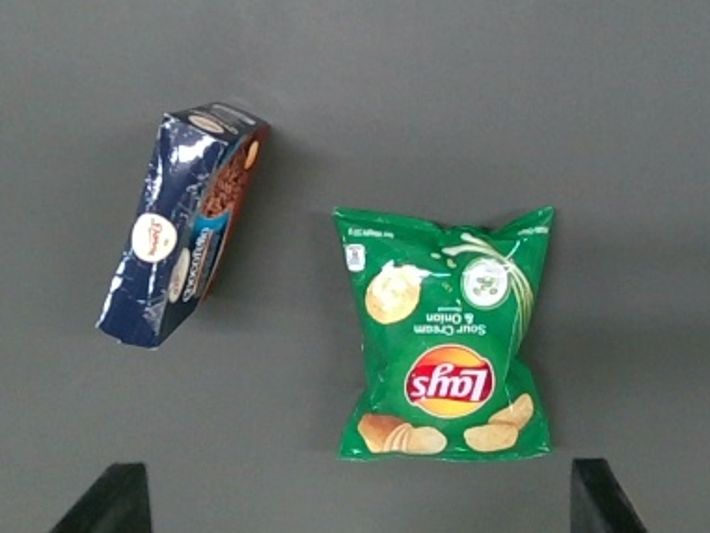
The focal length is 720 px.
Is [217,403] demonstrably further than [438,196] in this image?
Yes

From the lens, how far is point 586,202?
21.29 inches

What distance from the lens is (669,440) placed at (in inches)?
23.11

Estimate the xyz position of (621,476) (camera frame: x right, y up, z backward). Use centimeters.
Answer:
(22.6, -17.7, -60.4)

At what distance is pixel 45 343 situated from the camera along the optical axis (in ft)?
1.980

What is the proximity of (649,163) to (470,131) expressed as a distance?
138 mm

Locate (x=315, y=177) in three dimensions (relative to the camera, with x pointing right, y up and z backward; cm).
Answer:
(-2.9, 6.8, -55.5)

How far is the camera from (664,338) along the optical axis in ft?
1.852

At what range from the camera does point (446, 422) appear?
1.762 feet

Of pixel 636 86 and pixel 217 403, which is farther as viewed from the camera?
pixel 217 403

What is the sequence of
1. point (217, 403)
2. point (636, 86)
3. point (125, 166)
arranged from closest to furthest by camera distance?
point (636, 86)
point (125, 166)
point (217, 403)

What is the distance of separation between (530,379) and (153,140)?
1.094 feet

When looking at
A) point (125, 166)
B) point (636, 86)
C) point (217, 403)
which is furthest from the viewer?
point (217, 403)

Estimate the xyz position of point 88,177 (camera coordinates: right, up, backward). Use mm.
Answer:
(-202, 68, -564)

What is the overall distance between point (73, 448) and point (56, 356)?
3.18 inches

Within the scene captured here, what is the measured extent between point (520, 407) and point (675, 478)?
17.1 centimetres

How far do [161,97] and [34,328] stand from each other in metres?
0.216

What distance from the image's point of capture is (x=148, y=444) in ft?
2.045

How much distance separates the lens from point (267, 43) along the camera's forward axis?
529 millimetres

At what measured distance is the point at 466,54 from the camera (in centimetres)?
52.0

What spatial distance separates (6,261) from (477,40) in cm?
40.3

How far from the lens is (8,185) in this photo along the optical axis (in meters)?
0.571

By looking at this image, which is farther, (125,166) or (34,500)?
(34,500)
